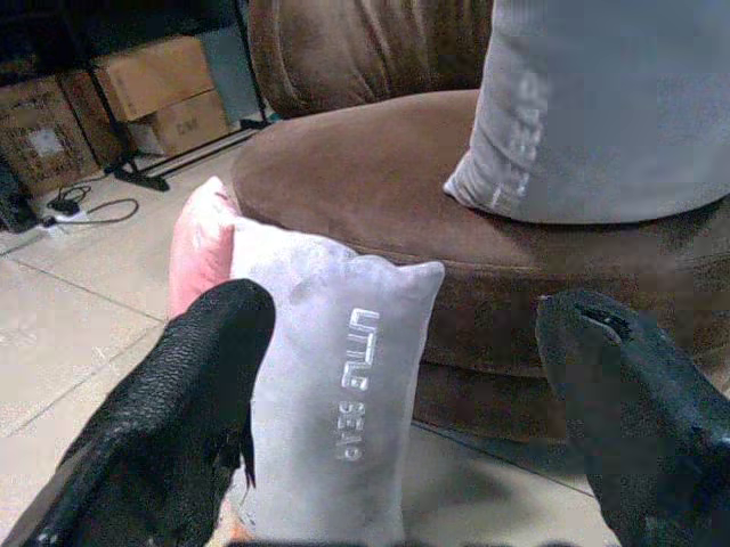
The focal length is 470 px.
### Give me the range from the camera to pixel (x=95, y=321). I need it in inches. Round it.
42 in

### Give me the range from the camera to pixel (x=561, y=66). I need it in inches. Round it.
13 in

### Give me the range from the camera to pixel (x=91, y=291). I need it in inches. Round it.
47 in

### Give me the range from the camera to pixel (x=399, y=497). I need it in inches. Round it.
19 in

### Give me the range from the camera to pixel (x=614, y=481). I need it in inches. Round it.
3 in

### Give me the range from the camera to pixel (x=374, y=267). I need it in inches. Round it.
16 in

